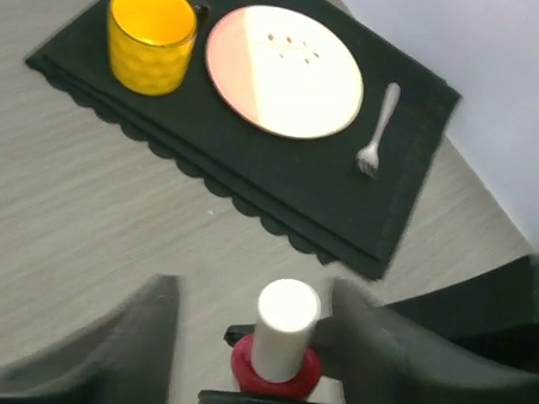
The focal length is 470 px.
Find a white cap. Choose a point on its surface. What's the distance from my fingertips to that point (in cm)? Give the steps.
Where the fingertips would meet: at (255, 291), depth ≈ 14.9 cm
White cap: at (290, 303), depth ≈ 11.9 cm
Ahead = object depth − fingertip depth = 11.9 − 14.9 = -3.0 cm
Right of the fingertips ≈ 1.0 cm
Down from the fingertips ≈ -0.1 cm
Straight-line distance = √(ahead² + right² + down²) = √((-3.0)² + 1.0² + (-0.1)²) = 3.2 cm
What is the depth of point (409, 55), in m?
0.722
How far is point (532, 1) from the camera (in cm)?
55.6
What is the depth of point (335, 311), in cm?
14.3
